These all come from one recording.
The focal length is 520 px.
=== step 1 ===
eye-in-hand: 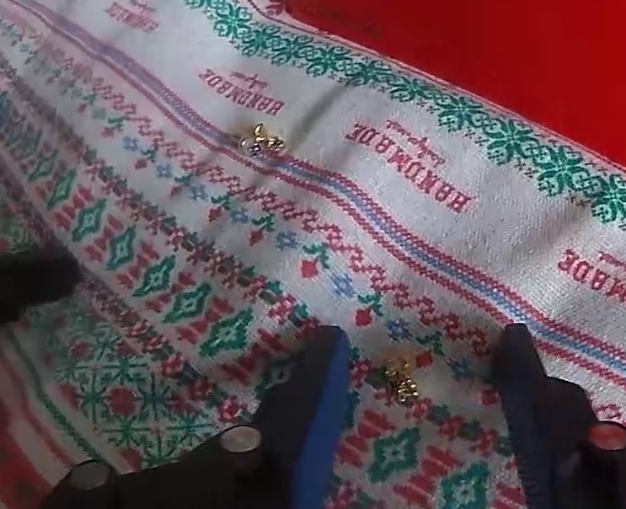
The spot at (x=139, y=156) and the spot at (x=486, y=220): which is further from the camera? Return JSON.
{"answer": "spot at (x=139, y=156)"}
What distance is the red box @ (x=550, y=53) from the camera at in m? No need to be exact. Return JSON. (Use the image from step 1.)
{"answer_m": 0.12}
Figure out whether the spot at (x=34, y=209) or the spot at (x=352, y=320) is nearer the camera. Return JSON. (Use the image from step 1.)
{"answer": "spot at (x=352, y=320)"}
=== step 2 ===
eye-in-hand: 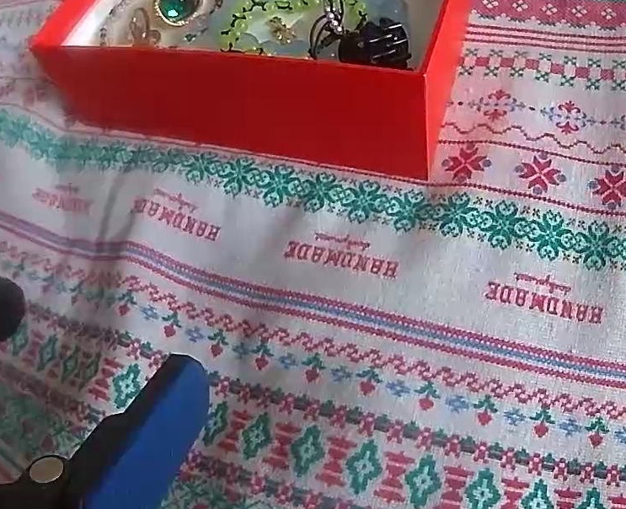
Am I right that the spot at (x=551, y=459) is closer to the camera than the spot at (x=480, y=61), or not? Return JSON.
{"answer": true}
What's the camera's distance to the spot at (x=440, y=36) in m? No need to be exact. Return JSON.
{"answer_m": 0.15}
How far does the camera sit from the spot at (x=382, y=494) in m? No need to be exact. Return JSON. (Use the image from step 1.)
{"answer_m": 0.10}
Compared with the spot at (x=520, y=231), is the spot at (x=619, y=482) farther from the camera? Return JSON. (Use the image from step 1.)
{"answer": false}
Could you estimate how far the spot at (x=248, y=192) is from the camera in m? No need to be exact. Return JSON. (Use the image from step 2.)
{"answer_m": 0.20}
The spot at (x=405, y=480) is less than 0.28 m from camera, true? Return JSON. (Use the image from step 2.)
{"answer": true}
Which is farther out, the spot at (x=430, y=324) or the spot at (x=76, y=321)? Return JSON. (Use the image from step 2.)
{"answer": "spot at (x=76, y=321)"}
